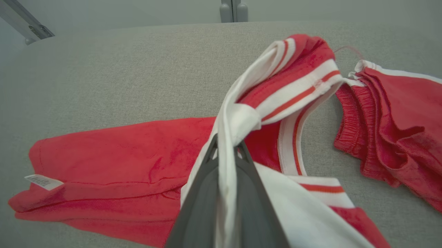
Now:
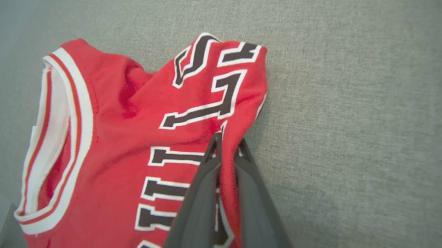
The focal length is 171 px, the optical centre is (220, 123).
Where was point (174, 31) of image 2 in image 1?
[120, 103]
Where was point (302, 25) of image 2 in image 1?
[186, 104]
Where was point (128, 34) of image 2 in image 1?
[90, 102]
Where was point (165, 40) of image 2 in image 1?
[114, 107]
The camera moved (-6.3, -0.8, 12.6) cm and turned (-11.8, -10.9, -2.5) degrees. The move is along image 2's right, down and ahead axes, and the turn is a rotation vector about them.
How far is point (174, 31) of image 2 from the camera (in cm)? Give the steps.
Same point in image 1: (120, 103)
Lens distortion: small
With the camera's turn undone = (120, 103) rotated by (11.8, 10.9, 2.5) degrees = (158, 66)
Parallax in y = 66 - 31 = 35 px
Pixels from centre = 66 - 123 = -57 px
Depth = (focal length * move down - pixels from centre * move ahead) / parallax = (171 * (-0.8) - (-57) * 12.6) / 35 = (-136.8 - (-718.2)) / 35 = 581.4 / 35 = 16.6 cm
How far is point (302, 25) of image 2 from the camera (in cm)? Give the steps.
Same point in image 1: (186, 104)
Lens distortion: small
With the camera's turn undone = (186, 104) rotated by (11.8, 10.9, 2.5) degrees = (220, 67)
Parallax in x = 220 - 302 = -82 px
Pixels from centre = 220 - 220 = 0 px
Depth = (focal length * move right - pixels from centre * move ahead) / parallax = (171 * (-6.3) - 0 * 12.6) / (-82) = (-1077.3 - 0) / (-82) = -1077.3 / (-82) = 13.1 cm
